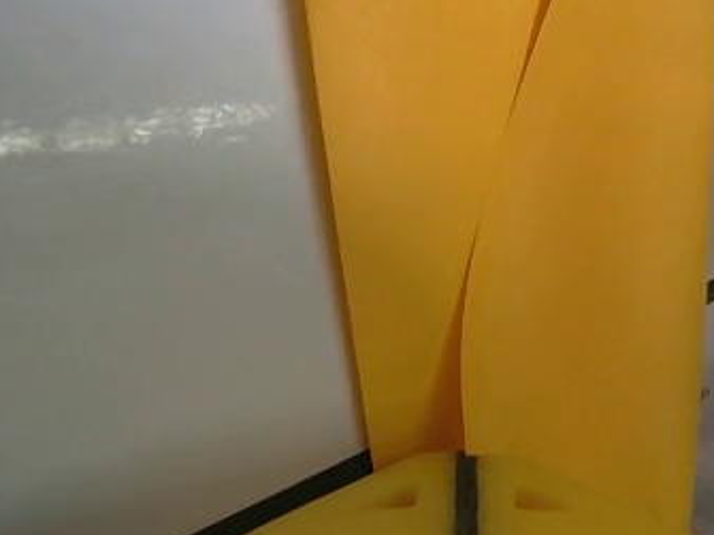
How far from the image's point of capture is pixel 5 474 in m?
0.07

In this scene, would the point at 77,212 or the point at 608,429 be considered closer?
the point at 77,212

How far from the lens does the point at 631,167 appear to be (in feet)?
0.35

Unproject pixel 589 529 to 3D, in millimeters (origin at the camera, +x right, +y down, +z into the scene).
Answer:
(20, 23, 73)

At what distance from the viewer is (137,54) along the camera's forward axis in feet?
0.22

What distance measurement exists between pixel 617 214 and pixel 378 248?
3.7cm

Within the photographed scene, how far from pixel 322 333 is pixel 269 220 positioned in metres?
0.01

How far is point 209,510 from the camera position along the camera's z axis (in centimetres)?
8.0

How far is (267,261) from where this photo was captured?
79mm

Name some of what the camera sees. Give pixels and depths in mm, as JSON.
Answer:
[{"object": "paper", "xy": [587, 209], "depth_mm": 103}]

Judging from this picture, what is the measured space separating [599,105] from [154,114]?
0.06m

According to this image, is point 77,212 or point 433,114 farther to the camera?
point 433,114

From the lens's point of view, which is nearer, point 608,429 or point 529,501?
point 529,501

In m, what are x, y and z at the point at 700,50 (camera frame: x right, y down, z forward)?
(0.049, -0.031, 0.113)

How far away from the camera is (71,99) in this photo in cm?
6.5

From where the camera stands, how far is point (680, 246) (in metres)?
0.11

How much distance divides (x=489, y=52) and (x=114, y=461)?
0.06 meters

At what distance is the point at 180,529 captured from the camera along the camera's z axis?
3.08 inches
